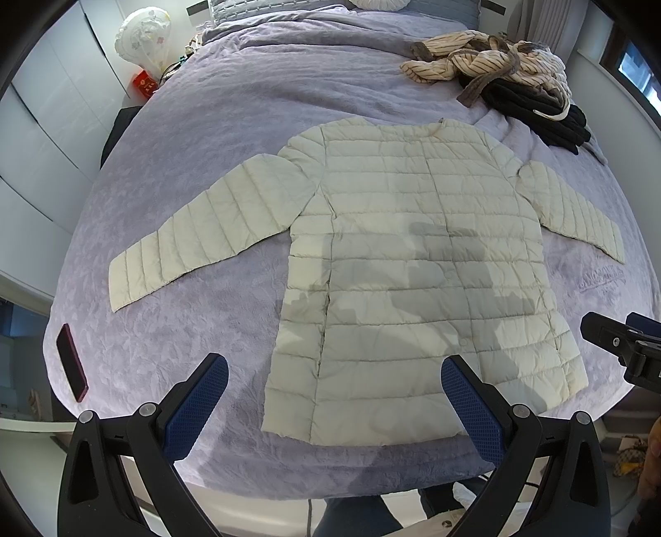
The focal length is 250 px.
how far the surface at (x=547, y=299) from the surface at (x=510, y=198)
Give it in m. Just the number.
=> 0.179
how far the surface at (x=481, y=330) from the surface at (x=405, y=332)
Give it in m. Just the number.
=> 0.105
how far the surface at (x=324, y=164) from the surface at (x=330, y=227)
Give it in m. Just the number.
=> 0.121
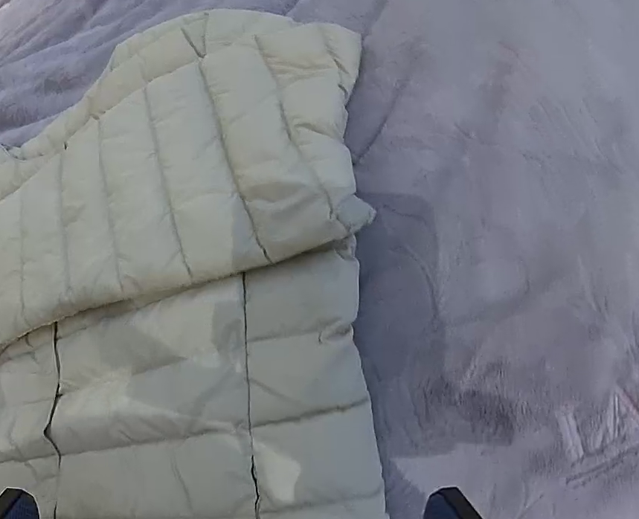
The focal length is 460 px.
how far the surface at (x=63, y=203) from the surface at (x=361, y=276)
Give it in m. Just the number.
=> 0.219
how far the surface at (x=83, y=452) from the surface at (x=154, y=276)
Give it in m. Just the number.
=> 0.117
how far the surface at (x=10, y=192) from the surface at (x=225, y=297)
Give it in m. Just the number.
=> 0.285
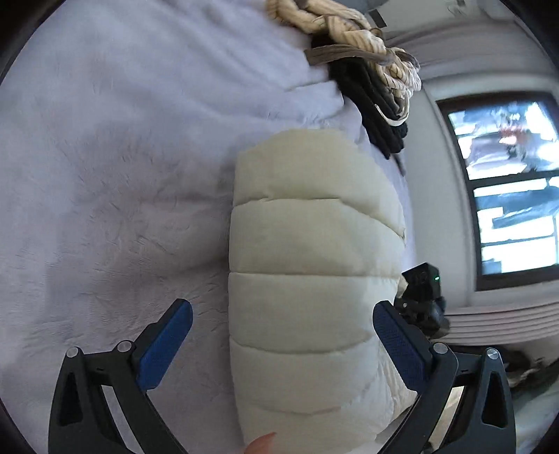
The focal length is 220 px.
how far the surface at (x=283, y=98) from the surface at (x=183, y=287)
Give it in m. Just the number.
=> 0.282
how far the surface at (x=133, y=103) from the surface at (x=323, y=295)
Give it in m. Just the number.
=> 0.217
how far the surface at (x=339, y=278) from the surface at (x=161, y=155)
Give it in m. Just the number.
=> 0.168
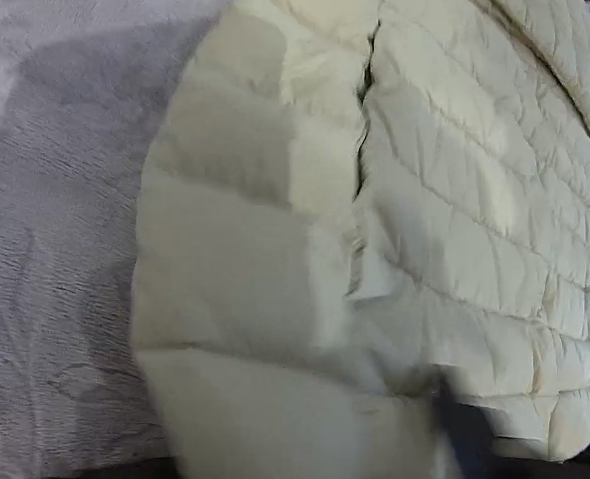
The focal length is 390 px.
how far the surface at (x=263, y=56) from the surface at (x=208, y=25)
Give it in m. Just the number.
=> 0.043
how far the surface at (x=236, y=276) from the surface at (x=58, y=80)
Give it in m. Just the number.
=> 0.097
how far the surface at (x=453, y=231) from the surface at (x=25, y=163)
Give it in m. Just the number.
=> 0.168
